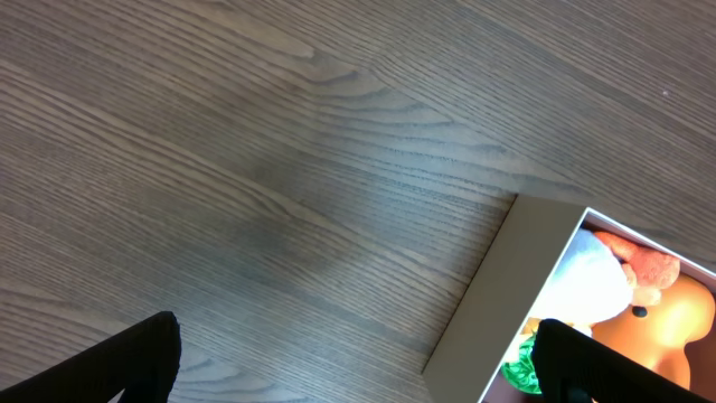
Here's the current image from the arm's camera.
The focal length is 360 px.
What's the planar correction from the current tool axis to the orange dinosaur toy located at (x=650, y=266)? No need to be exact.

21 cm right / 8 cm down

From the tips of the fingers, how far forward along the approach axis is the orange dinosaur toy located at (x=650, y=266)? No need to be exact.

14 cm

